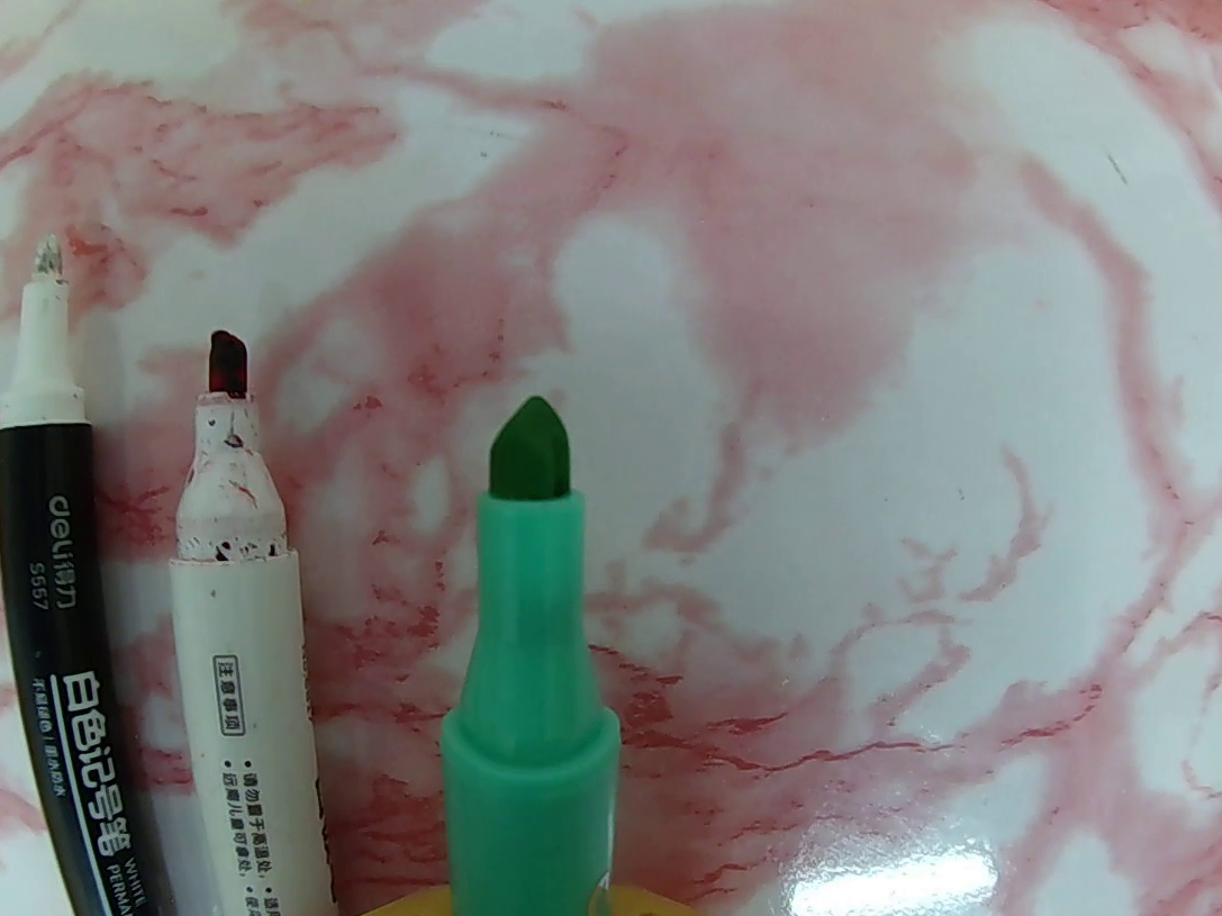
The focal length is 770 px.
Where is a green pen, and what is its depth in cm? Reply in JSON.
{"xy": [528, 636], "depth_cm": 5.5}
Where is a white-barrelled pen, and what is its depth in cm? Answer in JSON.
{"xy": [242, 636], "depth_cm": 8.0}
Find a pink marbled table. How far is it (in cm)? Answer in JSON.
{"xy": [899, 411], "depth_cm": 8.0}
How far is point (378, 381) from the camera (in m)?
0.086
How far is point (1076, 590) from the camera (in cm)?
8.0
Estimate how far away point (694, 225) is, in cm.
8.0
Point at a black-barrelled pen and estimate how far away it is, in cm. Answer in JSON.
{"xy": [45, 591], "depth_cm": 8.0}
